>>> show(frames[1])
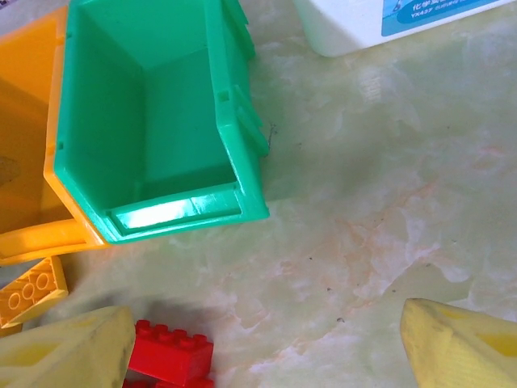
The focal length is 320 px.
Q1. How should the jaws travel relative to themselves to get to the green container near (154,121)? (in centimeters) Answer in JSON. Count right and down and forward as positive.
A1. {"right_cm": -9.6, "down_cm": -1.4, "forward_cm": 21.0}

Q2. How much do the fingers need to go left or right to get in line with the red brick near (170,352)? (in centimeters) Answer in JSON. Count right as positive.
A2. {"right_cm": -5.8}

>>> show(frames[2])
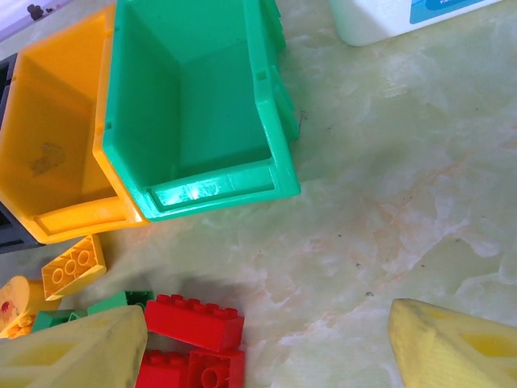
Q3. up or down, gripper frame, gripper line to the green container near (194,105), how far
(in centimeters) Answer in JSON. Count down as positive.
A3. {"down_cm": -2.4}

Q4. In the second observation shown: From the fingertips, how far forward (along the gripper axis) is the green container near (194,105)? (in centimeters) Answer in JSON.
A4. {"value_cm": 23.3}

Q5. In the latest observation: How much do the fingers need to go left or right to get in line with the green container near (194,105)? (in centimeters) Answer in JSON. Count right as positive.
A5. {"right_cm": -6.4}

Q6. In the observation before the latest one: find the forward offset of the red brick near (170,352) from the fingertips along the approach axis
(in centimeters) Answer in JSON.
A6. {"value_cm": 6.6}

